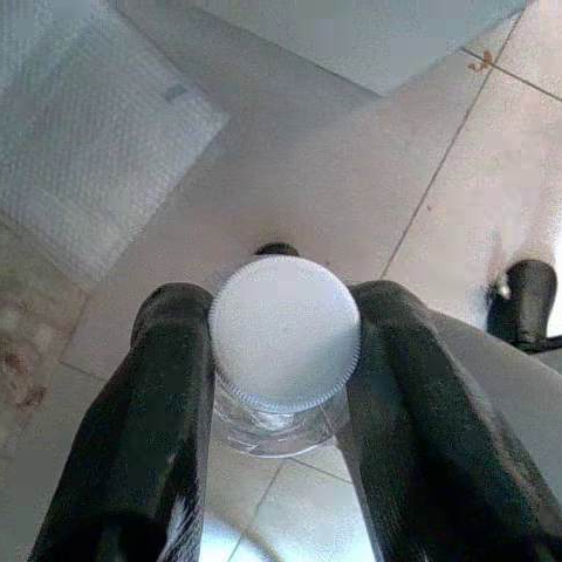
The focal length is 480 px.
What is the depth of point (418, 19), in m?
0.36
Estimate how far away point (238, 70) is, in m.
0.56
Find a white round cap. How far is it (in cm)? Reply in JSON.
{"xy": [285, 316], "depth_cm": 8.4}
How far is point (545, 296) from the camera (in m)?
0.63
